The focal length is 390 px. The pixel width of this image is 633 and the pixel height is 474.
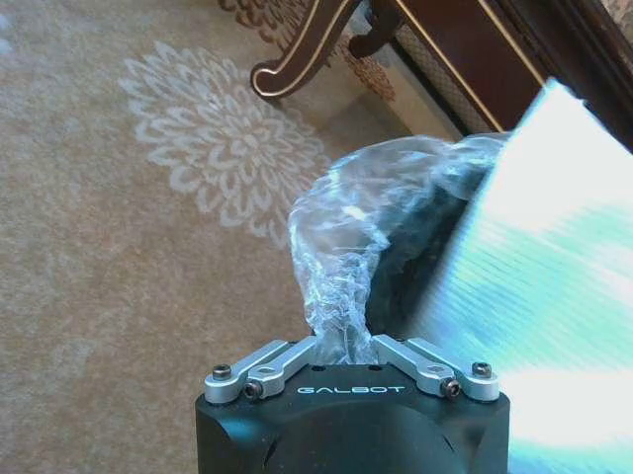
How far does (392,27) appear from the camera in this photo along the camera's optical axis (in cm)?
133.6

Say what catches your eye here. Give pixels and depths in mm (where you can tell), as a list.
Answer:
- curved table leg [306,44]: 747 mm
- crinkly clear liner [342,258]
- broad white sheet [540,297]

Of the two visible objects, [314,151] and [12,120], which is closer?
[12,120]

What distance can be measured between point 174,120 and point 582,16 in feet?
2.07

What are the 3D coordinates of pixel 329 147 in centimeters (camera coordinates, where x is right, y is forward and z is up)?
(2.7, 92.7, 22.5)

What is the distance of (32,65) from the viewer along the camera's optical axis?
49.9 cm

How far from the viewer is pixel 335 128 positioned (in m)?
1.00

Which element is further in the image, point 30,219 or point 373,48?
point 373,48

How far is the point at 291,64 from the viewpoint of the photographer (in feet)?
2.54

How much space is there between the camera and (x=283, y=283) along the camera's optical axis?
1.983 ft

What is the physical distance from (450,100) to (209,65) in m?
1.48

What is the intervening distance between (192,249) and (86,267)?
0.440 ft

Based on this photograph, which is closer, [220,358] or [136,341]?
[136,341]

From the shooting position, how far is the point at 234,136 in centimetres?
70.5

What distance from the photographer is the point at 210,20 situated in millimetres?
850

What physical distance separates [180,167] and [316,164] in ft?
1.09

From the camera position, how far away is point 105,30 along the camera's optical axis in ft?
2.03

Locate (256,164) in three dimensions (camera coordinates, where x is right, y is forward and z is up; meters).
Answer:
(-0.112, 0.708, 0.141)
